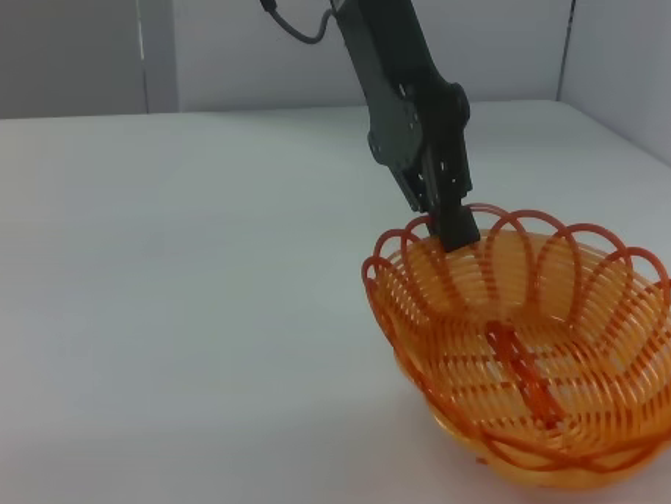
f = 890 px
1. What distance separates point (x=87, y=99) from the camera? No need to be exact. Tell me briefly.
The estimated depth of point (x=87, y=99) from the camera is 125 centimetres.
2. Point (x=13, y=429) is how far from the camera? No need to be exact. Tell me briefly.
Point (x=13, y=429) is at a depth of 41 centimetres.
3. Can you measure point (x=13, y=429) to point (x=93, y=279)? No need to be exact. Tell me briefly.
The direct distance between point (x=13, y=429) and point (x=93, y=279) works out to 15 centimetres.
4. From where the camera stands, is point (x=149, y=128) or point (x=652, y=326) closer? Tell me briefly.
Of point (x=149, y=128) and point (x=652, y=326), the lower depth value goes to point (x=652, y=326).
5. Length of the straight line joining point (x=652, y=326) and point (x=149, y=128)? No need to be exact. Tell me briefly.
Measured in 3D, the distance from point (x=652, y=326) to point (x=149, y=128) is 52 centimetres.
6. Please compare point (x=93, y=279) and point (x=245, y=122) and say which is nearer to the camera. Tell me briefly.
Depth-wise, of point (x=93, y=279) and point (x=245, y=122), the nearer is point (x=93, y=279).
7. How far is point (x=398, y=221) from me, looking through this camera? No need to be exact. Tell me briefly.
The camera is separated from point (x=398, y=221) by 64 centimetres.
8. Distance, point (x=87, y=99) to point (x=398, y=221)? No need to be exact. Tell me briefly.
Measured in 3D, the distance from point (x=87, y=99) to point (x=398, y=221) is 75 centimetres.
